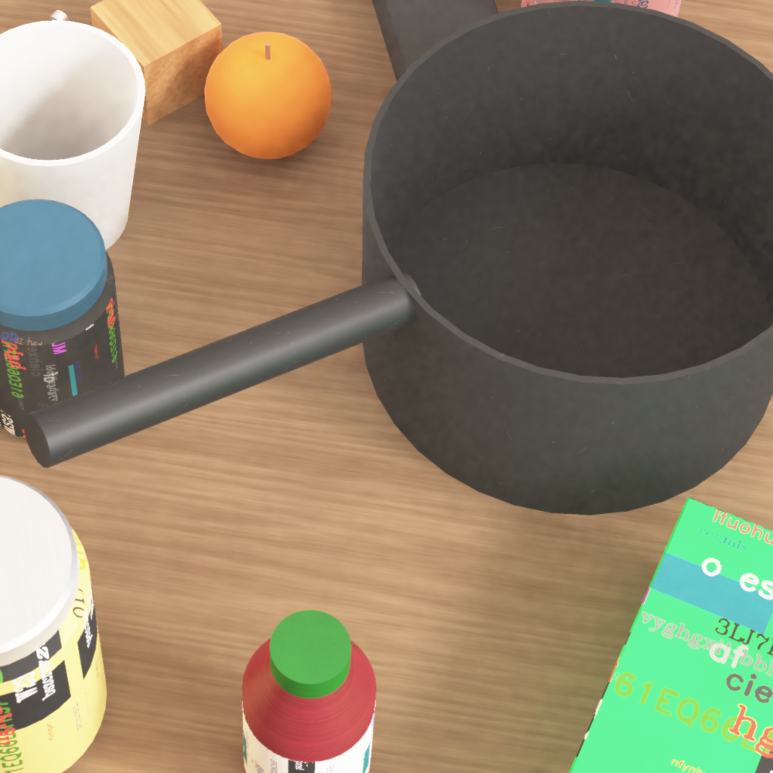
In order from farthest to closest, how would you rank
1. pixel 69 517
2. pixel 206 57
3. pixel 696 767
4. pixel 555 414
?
1. pixel 206 57
2. pixel 69 517
3. pixel 555 414
4. pixel 696 767

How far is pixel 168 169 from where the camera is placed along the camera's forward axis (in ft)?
3.64

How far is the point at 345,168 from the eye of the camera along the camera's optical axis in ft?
3.66

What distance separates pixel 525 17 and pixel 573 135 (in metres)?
0.09

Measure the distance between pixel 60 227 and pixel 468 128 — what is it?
21.4 centimetres

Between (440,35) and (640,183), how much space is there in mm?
121

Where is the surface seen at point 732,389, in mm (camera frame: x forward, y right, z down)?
(958, 143, 1)

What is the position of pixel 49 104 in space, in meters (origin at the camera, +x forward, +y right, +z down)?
(1.073, -0.157, -0.131)

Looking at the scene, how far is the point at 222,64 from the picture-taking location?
3.556 ft

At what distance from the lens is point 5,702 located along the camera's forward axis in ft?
2.83

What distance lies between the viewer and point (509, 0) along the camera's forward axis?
1.18 meters

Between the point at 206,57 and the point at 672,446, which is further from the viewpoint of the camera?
the point at 206,57

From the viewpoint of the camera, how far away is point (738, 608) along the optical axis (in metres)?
0.92

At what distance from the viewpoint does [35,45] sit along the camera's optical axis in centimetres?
104.4

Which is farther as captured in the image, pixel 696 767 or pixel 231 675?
pixel 231 675

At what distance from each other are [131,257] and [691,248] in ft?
0.86

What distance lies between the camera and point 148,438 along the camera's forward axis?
103.2 cm
